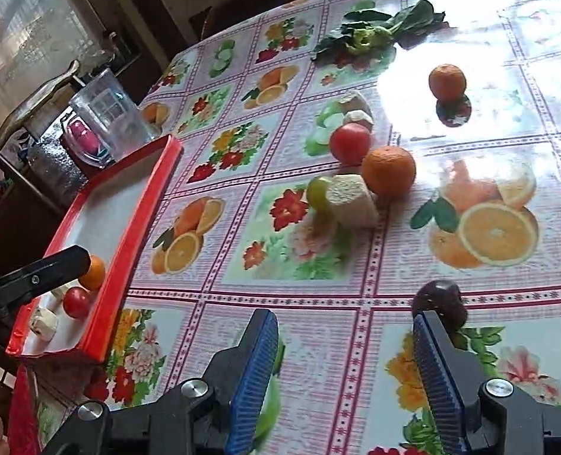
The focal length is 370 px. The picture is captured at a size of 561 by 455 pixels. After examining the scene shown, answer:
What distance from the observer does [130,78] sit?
5.044 ft

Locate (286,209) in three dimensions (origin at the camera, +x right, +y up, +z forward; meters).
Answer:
(0.005, 0.014, 0.284)

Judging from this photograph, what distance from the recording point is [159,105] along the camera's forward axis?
0.598 m

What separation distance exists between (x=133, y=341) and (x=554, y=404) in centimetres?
28.7

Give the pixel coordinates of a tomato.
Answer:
(349, 144)

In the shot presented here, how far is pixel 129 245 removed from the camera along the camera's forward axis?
1.096ft

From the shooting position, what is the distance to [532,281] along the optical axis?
15.2cm

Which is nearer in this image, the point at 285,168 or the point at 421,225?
the point at 421,225

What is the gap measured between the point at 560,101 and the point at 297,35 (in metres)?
0.404

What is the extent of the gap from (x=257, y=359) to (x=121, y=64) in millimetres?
1802

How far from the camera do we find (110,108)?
478 mm

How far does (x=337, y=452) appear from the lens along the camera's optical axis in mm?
149

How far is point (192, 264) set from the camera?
0.974 ft

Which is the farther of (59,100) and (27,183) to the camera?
(59,100)

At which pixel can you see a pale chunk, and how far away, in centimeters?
[351,200], 21.4 centimeters

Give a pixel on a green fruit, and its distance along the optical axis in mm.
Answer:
(317, 191), 251 mm

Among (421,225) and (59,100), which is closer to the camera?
(421,225)

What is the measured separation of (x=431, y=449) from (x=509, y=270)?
0.100 m

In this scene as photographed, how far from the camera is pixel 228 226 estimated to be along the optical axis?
12.03 inches

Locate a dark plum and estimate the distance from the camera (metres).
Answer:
[442,298], 0.153 metres

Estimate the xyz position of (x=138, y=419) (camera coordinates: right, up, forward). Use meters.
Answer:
(-0.035, -0.044, 0.072)
